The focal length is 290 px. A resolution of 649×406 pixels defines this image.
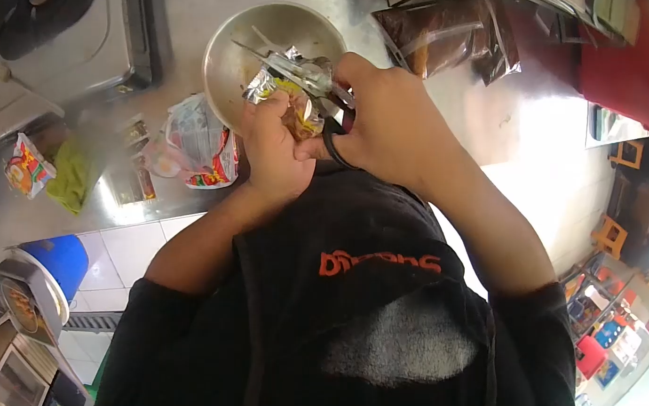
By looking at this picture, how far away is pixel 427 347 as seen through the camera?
18.7 cm

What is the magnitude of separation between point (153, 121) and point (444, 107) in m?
0.60

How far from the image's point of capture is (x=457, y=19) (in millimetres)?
405

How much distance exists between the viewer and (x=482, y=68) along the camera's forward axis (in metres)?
0.46

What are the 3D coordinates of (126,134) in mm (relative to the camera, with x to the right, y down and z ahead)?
(-319, -113, 382)

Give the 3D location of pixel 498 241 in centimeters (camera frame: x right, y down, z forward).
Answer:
(15.9, 3.4, 22.6)

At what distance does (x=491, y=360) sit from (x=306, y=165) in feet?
0.80

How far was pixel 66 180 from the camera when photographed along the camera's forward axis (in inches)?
13.64

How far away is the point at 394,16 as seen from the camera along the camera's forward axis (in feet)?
1.34

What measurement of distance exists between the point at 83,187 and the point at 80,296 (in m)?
1.56

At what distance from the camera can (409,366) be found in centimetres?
17.9

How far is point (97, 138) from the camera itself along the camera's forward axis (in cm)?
35.4

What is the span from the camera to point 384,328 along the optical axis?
20.4cm

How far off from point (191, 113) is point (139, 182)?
15.2cm

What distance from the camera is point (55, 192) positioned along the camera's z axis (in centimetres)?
35.5

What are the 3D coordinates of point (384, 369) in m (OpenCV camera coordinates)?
(0.046, 0.117, 0.179)
